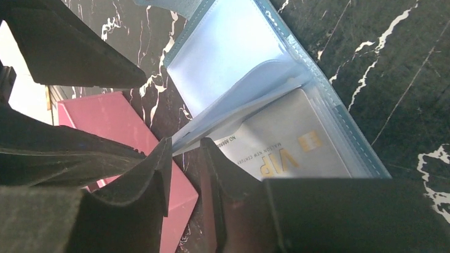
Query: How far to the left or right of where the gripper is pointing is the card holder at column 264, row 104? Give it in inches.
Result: About 2 in to the right, I think.
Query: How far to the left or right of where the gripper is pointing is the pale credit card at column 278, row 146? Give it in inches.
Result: About 2 in to the right, I think.
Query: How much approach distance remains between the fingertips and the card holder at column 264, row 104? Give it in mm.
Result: Roughly 15 mm ahead of the tips.
